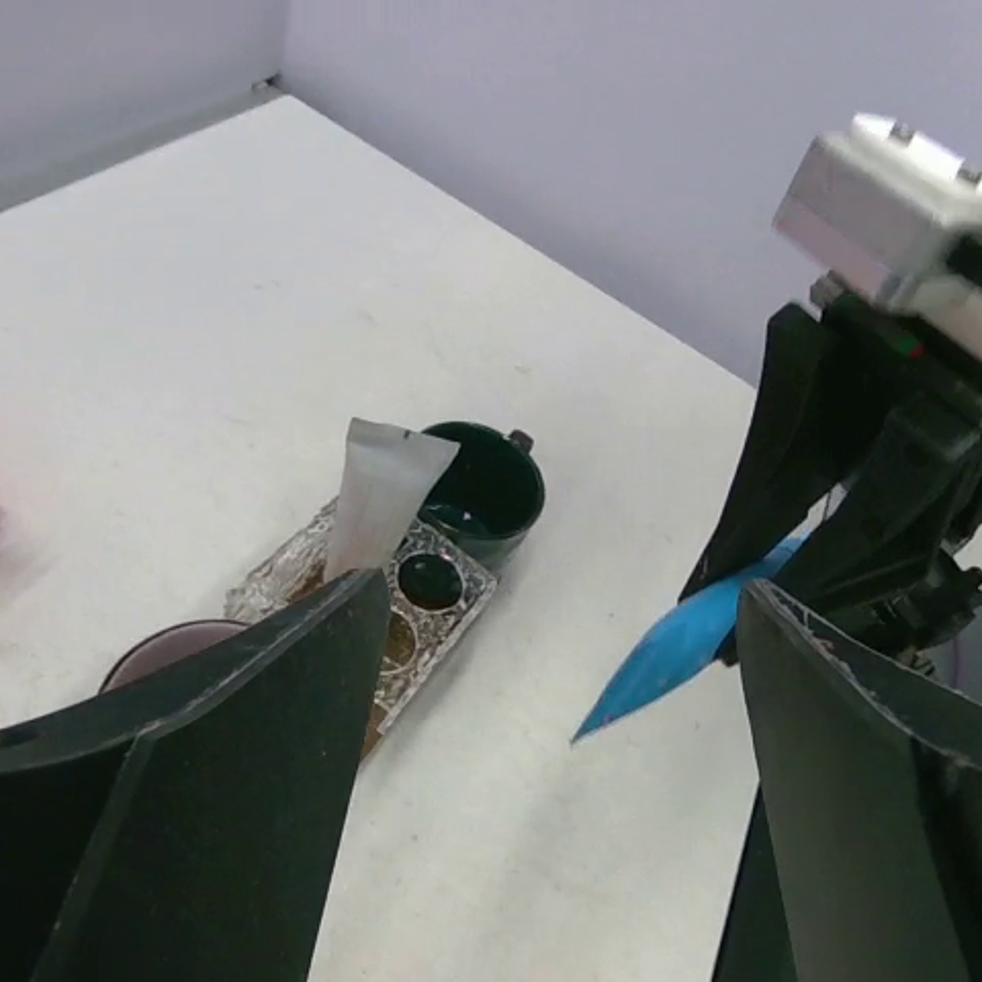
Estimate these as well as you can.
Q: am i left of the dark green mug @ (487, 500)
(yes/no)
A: no
